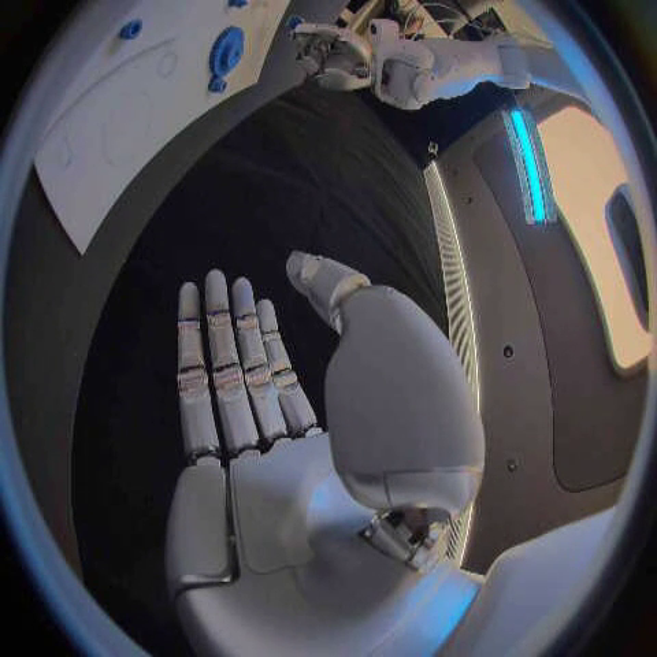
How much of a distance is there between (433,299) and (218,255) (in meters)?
1.36

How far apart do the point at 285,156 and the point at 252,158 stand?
17.7cm

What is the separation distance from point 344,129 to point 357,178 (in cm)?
47.5

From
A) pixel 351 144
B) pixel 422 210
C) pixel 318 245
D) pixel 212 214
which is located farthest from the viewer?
pixel 422 210

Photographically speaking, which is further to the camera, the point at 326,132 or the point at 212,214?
the point at 326,132

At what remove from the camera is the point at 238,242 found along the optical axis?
1.888 ft

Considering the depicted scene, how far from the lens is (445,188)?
176.6cm

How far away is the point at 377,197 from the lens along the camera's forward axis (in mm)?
1114

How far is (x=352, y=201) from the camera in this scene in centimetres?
95.1

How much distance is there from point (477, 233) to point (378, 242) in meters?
1.24

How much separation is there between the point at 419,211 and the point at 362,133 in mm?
793

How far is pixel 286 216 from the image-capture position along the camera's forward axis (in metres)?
0.70

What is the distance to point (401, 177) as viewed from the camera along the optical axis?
58.10 inches

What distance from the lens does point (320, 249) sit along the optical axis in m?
0.76

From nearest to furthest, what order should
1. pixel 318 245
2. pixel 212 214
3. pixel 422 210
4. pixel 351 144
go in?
pixel 212 214 → pixel 318 245 → pixel 351 144 → pixel 422 210

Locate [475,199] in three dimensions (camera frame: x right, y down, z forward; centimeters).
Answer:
(161.0, -110.4, 137.3)

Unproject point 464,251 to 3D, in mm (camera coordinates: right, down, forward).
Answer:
(1348, -598, 1402)

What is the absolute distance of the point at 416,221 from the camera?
4.596 ft

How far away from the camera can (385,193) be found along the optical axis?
1193mm

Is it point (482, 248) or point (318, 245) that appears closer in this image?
point (318, 245)

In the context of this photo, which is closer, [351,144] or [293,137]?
[293,137]

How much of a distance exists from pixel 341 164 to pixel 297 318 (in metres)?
0.88

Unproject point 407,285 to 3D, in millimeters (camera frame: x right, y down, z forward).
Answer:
(520, -219, 1070)
